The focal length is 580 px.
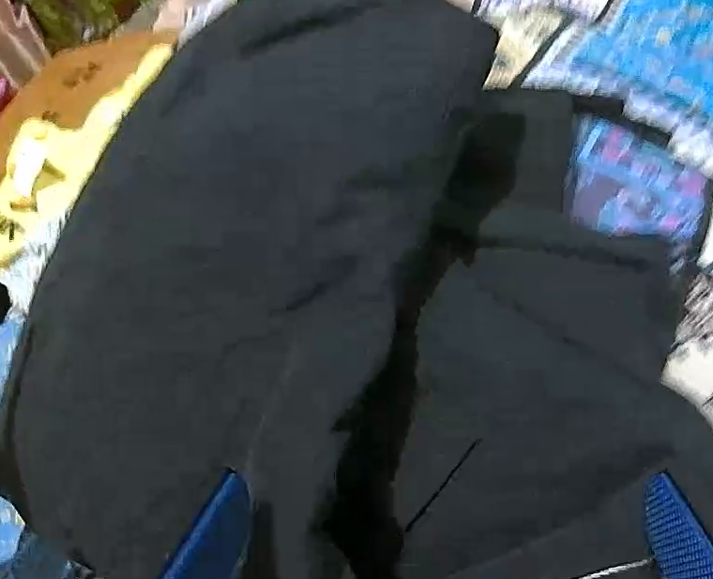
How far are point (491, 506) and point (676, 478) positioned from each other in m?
0.067

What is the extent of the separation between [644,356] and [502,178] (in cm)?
10.6

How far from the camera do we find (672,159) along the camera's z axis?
0.868ft

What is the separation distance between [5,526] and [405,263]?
0.337 m

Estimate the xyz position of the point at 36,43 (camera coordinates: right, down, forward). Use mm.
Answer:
(-1022, -765, 1488)

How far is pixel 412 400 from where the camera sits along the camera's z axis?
0.567 feet

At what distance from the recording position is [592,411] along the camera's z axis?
0.153 m

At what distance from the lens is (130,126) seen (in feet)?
0.746

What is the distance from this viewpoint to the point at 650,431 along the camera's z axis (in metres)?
0.144

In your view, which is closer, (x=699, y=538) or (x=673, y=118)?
(x=699, y=538)

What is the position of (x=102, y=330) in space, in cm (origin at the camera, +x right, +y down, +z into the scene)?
(-8.5, 1.2, 18.0)

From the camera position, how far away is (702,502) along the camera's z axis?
0.082m

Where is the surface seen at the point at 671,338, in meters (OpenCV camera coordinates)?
(0.125, 0.018, 0.206)

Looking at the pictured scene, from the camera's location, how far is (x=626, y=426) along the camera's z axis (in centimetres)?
14.7

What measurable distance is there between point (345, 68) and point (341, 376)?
11.9cm

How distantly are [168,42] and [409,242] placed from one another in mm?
835

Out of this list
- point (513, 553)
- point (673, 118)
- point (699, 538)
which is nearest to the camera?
point (699, 538)

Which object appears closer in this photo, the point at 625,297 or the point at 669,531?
the point at 669,531

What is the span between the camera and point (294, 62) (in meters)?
0.212

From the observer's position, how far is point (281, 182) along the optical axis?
0.184 metres

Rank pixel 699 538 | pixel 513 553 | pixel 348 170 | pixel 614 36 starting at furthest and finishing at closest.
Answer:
pixel 614 36 > pixel 348 170 > pixel 513 553 > pixel 699 538

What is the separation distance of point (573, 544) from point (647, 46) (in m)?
0.375
